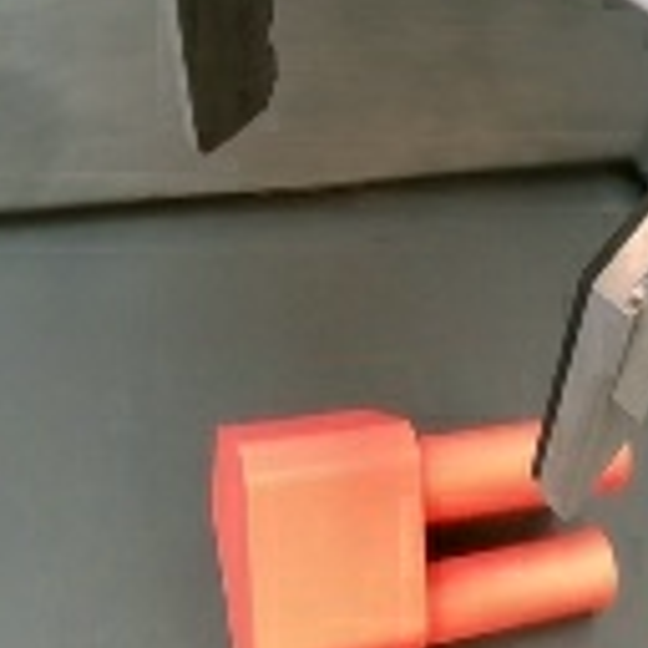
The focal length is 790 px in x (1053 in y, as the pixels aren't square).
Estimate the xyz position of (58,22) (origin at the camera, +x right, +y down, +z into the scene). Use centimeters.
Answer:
(-8.9, -7.6, 27.5)

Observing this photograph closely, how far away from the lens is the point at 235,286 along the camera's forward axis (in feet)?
0.90

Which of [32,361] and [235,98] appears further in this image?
[32,361]

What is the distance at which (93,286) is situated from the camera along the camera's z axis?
269 millimetres

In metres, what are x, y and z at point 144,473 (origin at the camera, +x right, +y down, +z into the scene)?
(-0.052, 0.033, 0.230)

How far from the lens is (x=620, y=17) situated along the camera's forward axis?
1.011ft

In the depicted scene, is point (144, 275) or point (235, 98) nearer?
point (235, 98)

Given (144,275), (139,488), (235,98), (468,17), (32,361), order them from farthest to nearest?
(468,17)
(144,275)
(32,361)
(139,488)
(235,98)

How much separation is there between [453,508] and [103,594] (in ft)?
0.31

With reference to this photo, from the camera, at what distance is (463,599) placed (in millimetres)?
192

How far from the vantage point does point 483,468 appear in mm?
188

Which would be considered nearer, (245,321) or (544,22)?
(245,321)

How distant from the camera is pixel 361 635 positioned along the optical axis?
173 millimetres

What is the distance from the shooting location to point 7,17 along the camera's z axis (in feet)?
0.89

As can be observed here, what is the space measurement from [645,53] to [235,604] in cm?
23.2

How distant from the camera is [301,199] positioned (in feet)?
0.98

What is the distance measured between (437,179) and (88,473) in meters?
0.16

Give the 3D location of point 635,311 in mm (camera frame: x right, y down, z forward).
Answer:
(43, -1, 108)

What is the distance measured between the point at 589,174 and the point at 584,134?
0.01 meters

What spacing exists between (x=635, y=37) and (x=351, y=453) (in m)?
0.21

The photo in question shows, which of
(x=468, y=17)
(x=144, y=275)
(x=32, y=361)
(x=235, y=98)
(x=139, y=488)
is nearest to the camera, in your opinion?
(x=235, y=98)

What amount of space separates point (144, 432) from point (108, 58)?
103mm

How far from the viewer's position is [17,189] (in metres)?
0.28
